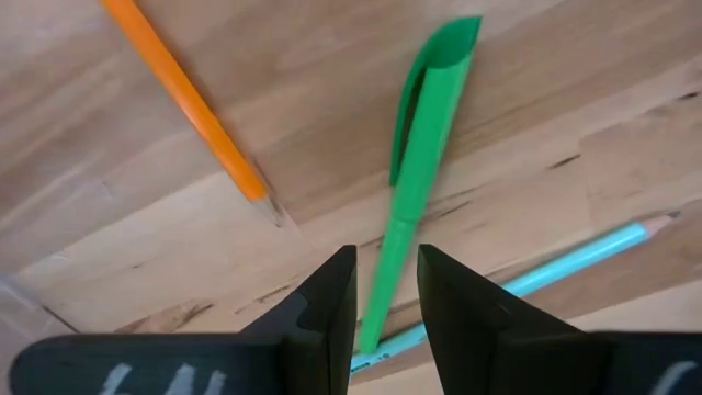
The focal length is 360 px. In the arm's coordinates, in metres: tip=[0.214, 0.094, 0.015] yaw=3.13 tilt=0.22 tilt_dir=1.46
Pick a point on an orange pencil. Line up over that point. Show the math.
Orange pencil: pixel (188, 104)
Going straight down, the gripper lands at: (389, 218)
Offset right in the picture: about -0.063 m
Offset up in the picture: about 0.040 m
Picture right, in the arm's axes = (cos(yaw), sin(yaw)) = (cos(3.13), sin(3.13)) = (-1.000, 0.012)
Picture up, in the arm's axes = (-sin(yaw), cos(yaw)) = (-0.012, -1.000)
Move = offset right * picture right + offset up * picture up = -0.063 * (-1.000, 0.012) + 0.040 * (-0.012, -1.000) = (0.063, -0.041) m
Goal = tip + move = (0.214, 0.094) + (0.063, -0.041) = (0.277, 0.053) m
Distance to move = sqrt(0.063^2 + (-0.041)^2) = 0.075 m
Already lined up (within 0.02 m)? 0.075 >= 0.02, so no
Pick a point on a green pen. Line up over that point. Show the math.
Green pen: pixel (422, 165)
Going straight down, the gripper lands at: (389, 218)
Offset right in the picture: about 0.010 m
Offset up in the picture: about 0.021 m
Picture right, in the arm's axes = (cos(yaw), sin(yaw)) = (cos(3.13), sin(3.13)) = (-1.000, 0.012)
Picture up, in the arm's axes = (-sin(yaw), cos(yaw)) = (-0.012, -1.000)
Move = offset right * picture right + offset up * picture up = 0.010 * (-1.000, 0.012) + 0.021 * (-0.012, -1.000) = (-0.010, -0.021) m
Goal = tip + move = (0.214, 0.094) + (-0.010, -0.021) = (0.204, 0.073) m
Distance to move = sqrt((-0.010)^2 + (-0.021)^2) = 0.023 m
Already lined up (within 0.02 m)? 0.023 >= 0.02, so no
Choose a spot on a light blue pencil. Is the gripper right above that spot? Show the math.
Light blue pencil: pixel (570, 263)
Going straight down, the gripper lands at: (389, 218)
Offset right in the picture: about 0.074 m
Offset up in the picture: about -0.025 m
Picture right, in the arm's axes = (cos(yaw), sin(yaw)) = (cos(3.13), sin(3.13)) = (-1.000, 0.012)
Picture up, in the arm's axes = (-sin(yaw), cos(yaw)) = (-0.012, -1.000)
Move = offset right * picture right + offset up * picture up = 0.074 * (-1.000, 0.012) + (-0.025) * (-0.012, -1.000) = (-0.074, 0.026) m
Goal = tip + move = (0.214, 0.094) + (-0.074, 0.026) = (0.140, 0.120) m
Distance to move = sqrt((-0.074)^2 + 0.026^2) = 0.078 m
Lined up (within 0.02 m)? 0.078 >= 0.02, so no
